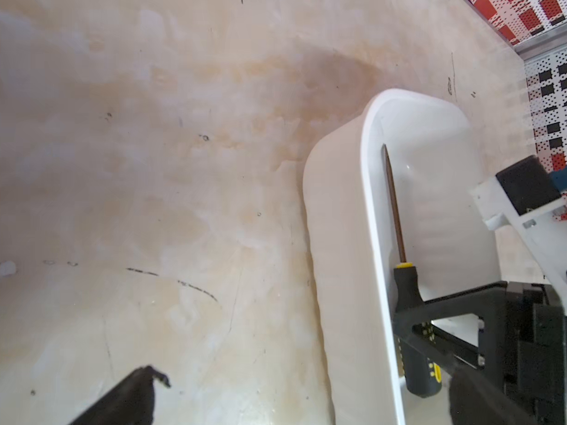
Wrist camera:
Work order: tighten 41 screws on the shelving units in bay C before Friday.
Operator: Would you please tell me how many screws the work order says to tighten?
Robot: The work order says to tighten 41 screws.
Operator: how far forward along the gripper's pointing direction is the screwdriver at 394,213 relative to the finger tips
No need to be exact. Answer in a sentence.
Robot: The forward distance from the fingertips along the gripper's pointing direction to the screwdriver at 394,213 is 19 cm.
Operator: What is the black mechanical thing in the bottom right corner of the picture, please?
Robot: A robotic gripper
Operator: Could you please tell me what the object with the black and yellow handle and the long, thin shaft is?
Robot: It is a screwdriver.
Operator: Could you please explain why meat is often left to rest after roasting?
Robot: Resting lets the juices settle back through the meat, so fewer run out when it is carved.
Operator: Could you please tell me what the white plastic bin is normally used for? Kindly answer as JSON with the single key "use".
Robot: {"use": "holding or storing items"}
